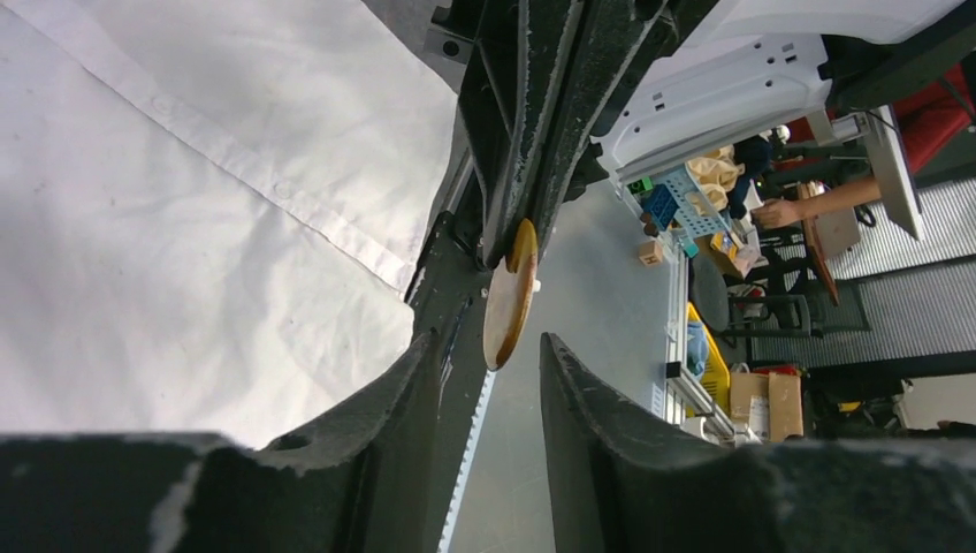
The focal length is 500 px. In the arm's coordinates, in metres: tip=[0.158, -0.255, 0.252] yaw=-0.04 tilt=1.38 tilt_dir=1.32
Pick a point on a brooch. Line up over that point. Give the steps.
Brooch: at (511, 294)
Spot straight below the gripper: (206, 417)
Gap right in the picture ≈ -0.003 m
Gap up in the picture ≈ 0.011 m
Picture right, in the arm's axes = (cos(yaw), sin(yaw)) = (cos(-0.04), sin(-0.04)) = (0.999, -0.040)
Picture up, in the arm's axes = (-sin(yaw), cos(yaw)) = (0.040, 0.999)
Move = gap right × picture right + gap up × picture up = -0.003 × (0.999, -0.040) + 0.011 × (0.040, 0.999) = (-0.003, 0.011) m
New position = tip + move = (0.158, -0.255) + (-0.003, 0.011) = (0.155, -0.244) m
Length of the move = √((-0.003)² + 0.011²) = 0.011 m
Lined up before moving (within 0.02 m)? 0.011 < 0.02, so yes
